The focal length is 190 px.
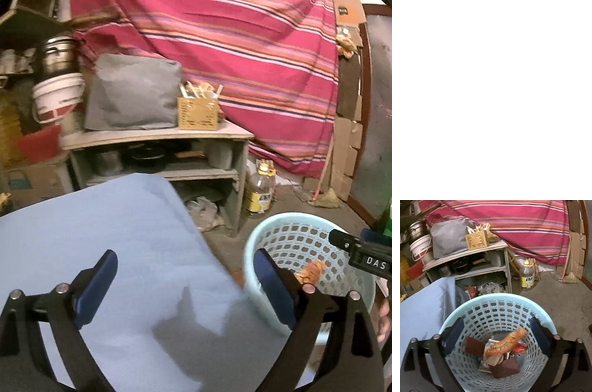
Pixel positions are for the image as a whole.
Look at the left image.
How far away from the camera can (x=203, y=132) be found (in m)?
0.690

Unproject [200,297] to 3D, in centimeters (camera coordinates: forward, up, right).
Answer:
(20.9, -12.7, 0.7)

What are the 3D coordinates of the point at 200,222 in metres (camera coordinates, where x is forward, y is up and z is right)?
(1.012, -0.144, 0.026)

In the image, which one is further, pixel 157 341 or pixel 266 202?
pixel 266 202

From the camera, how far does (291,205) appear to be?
1.289m

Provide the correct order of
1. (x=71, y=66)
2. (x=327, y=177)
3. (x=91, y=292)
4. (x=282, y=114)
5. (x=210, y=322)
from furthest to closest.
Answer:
1. (x=327, y=177)
2. (x=282, y=114)
3. (x=71, y=66)
4. (x=210, y=322)
5. (x=91, y=292)

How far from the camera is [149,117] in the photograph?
2.343 feet

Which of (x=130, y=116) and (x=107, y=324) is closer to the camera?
(x=107, y=324)

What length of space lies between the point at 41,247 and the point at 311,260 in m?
0.567

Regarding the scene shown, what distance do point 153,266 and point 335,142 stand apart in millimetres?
1678

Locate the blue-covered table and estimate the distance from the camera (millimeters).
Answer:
[63, 241], 274 millimeters

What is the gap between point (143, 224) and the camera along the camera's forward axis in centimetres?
32.8

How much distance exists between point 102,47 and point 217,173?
99.9 centimetres

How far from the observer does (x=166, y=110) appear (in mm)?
702

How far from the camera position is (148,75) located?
0.623 m

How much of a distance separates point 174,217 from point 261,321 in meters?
0.235

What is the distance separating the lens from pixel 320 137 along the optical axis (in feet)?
3.894

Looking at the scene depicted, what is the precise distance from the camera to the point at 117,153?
0.795 m
